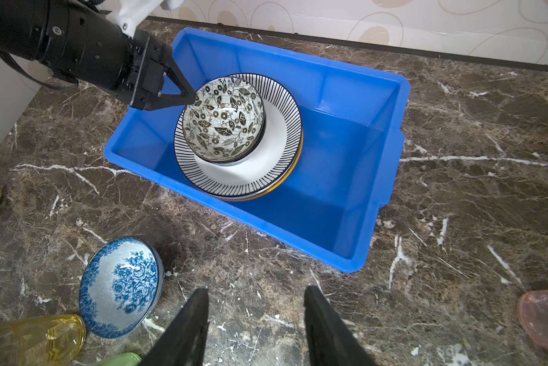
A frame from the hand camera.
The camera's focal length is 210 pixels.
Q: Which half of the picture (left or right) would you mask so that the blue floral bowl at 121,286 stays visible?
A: Right.
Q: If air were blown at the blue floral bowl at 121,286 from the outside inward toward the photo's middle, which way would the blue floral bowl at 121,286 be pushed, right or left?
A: Right.
